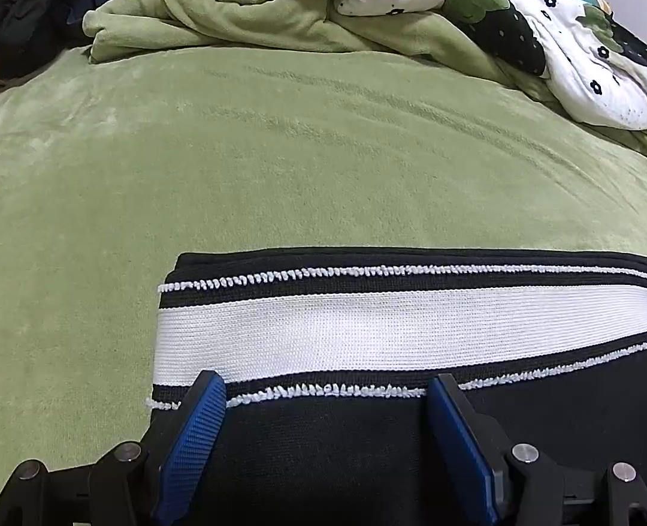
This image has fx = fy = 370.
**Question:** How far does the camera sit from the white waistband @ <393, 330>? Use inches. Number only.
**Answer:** 4.7

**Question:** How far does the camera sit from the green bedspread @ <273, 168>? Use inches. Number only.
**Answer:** 9.9

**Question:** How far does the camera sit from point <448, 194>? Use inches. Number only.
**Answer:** 10.1

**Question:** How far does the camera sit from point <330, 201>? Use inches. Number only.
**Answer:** 9.1

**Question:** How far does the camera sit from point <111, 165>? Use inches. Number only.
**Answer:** 9.6

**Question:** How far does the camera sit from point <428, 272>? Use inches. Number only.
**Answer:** 5.0

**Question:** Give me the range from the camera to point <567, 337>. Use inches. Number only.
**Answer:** 5.0

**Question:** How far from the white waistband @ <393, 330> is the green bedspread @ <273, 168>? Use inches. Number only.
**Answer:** 6.6

